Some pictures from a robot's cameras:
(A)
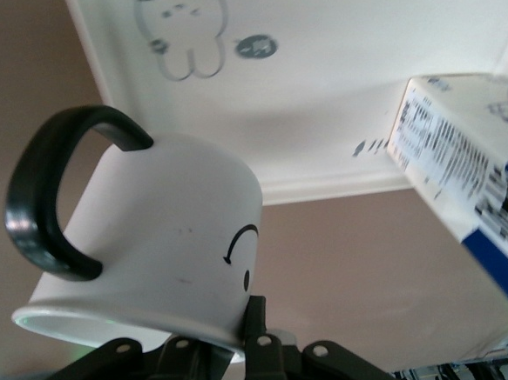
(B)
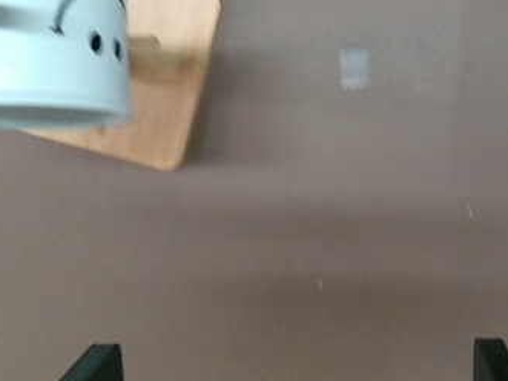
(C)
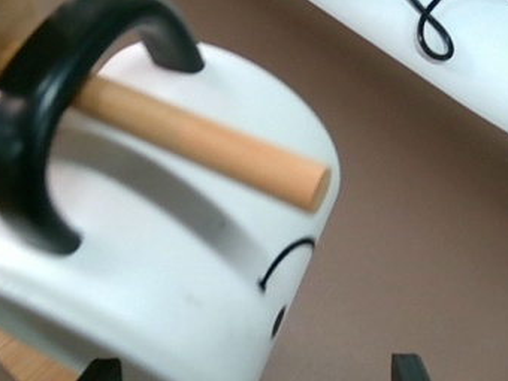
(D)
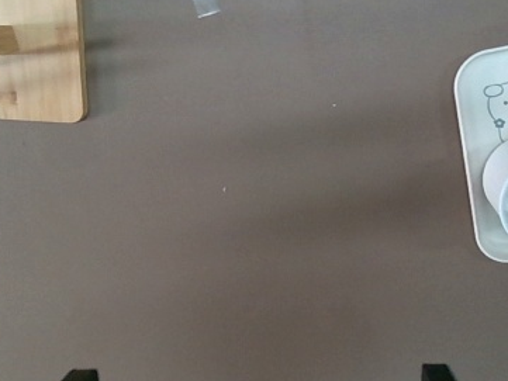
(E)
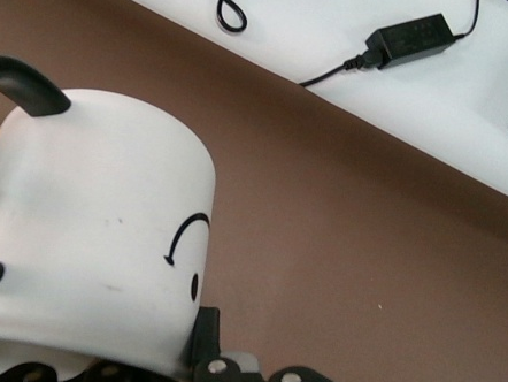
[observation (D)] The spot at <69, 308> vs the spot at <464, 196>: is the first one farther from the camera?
yes

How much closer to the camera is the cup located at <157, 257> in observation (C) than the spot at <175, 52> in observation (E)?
35.8 centimetres

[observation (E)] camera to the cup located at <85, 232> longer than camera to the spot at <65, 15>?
no

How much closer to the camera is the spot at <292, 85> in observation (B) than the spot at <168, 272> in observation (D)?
10.4 centimetres

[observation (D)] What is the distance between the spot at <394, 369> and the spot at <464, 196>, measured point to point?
approximately 21.5 centimetres

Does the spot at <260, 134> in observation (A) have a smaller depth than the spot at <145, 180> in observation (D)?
yes

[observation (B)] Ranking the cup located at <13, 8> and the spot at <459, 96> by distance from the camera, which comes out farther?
the spot at <459, 96>

